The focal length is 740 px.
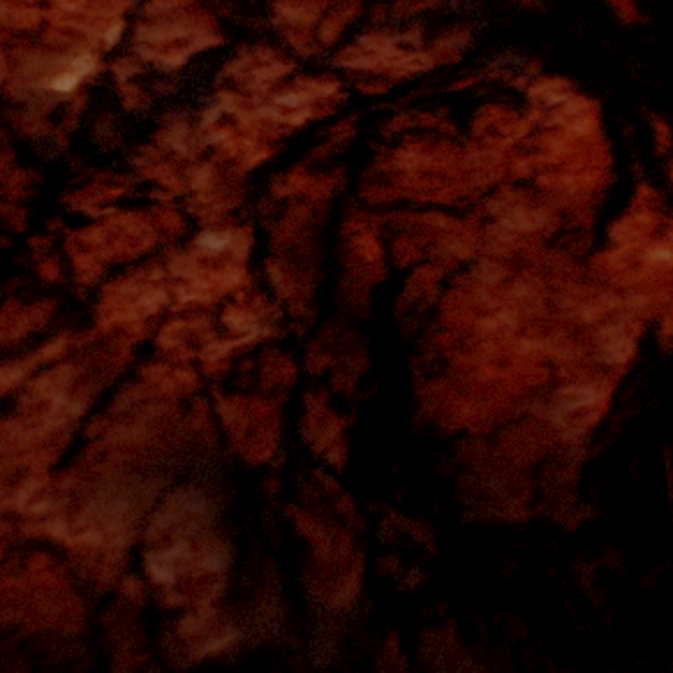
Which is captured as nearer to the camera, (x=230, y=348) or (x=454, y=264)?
(x=230, y=348)

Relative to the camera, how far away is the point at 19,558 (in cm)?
425

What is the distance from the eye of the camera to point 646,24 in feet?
15.9

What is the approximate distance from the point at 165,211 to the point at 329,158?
3.80 feet

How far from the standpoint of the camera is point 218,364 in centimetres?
459

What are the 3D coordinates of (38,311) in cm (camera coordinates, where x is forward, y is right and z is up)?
(431, -179, 15)

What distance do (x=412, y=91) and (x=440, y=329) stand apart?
1.67 meters

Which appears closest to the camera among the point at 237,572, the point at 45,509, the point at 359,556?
the point at 45,509

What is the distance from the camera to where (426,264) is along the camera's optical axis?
4982 mm

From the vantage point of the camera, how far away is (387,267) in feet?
16.2

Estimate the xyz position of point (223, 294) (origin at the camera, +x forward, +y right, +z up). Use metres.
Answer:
(4.61, -0.72, 0.27)

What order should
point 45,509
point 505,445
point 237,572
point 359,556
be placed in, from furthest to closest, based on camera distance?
point 505,445 > point 359,556 > point 237,572 > point 45,509

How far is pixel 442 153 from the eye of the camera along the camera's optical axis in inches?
202

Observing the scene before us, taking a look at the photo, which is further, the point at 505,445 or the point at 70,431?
the point at 505,445

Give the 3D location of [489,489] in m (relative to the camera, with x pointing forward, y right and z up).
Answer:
(5.57, 1.02, -1.00)

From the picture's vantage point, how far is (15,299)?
4.39m

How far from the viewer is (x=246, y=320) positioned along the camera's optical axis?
15.3 feet

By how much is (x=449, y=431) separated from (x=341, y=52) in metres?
2.73

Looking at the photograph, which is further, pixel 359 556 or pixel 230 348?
pixel 359 556

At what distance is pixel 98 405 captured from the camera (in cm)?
439

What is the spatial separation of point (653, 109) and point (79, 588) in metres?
4.60

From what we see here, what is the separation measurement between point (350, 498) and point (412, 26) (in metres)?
3.28

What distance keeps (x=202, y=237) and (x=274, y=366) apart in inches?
36.7
